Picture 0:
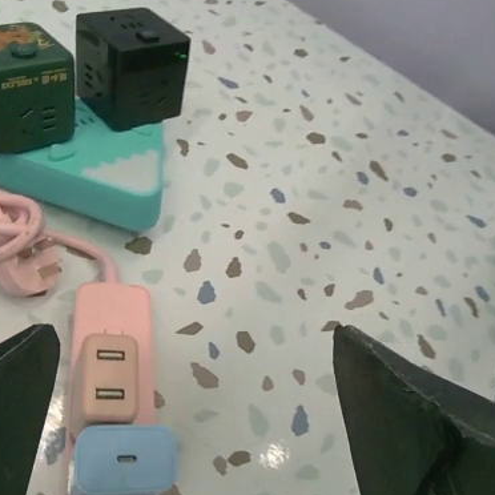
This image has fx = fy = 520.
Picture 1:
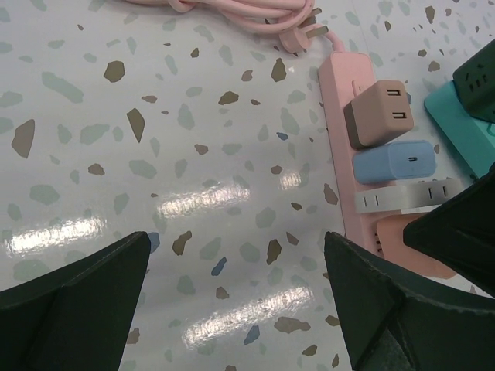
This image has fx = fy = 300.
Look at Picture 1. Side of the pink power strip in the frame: right.
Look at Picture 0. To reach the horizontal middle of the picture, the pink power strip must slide right.
